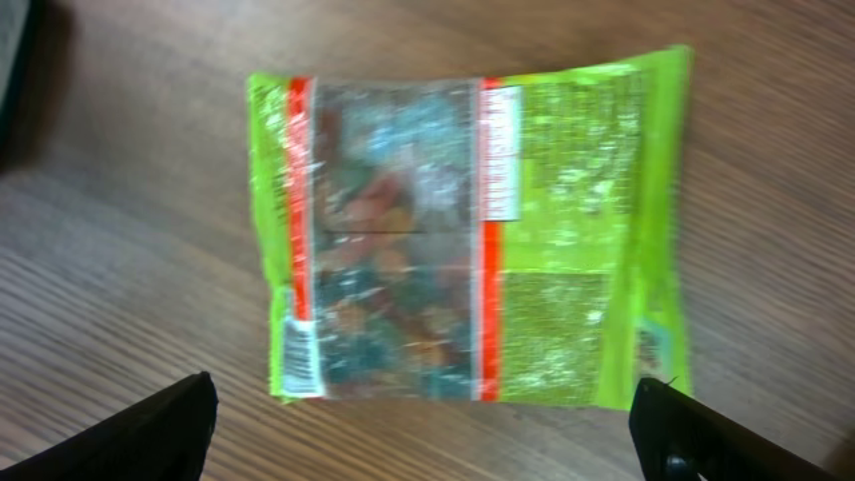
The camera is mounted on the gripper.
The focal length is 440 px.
1. How far in the gripper's pointing direction does the crinkled mint-green packet at (464, 198) lie beyond the fingertips? Tell me briefly.
Approximately 8.5 cm.
2. Relative to the TCP, is the crinkled mint-green packet at (464, 198) off to the right?
Yes.
